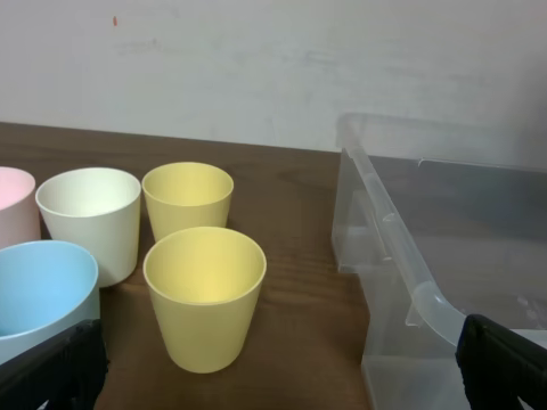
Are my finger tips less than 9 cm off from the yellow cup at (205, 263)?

no

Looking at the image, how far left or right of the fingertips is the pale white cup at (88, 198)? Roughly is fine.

left by 16 cm

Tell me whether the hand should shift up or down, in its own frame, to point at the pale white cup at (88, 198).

down

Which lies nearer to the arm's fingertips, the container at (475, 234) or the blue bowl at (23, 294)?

the blue bowl

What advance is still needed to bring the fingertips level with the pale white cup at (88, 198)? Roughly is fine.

22 cm

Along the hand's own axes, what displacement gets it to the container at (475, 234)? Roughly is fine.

right by 24 cm / down by 15 cm / forward by 31 cm

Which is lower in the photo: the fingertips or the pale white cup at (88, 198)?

the fingertips

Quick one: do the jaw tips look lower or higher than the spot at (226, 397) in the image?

higher

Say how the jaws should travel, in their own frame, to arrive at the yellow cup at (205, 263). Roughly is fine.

left by 5 cm / down by 9 cm / forward by 16 cm

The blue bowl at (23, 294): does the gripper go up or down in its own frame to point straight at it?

down

